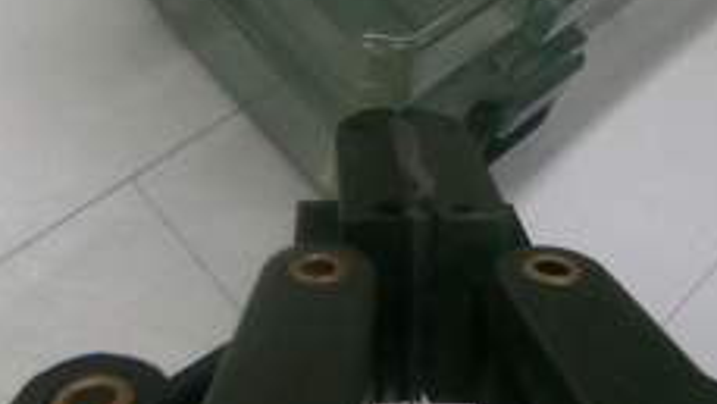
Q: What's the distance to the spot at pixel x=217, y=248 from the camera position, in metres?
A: 0.133
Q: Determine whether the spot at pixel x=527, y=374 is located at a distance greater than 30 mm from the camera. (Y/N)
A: Y
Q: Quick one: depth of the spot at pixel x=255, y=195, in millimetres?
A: 139
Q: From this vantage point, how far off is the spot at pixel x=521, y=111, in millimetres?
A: 125
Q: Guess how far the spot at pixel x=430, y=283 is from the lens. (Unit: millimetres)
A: 90
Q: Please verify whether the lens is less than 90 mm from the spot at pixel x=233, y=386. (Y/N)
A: Y
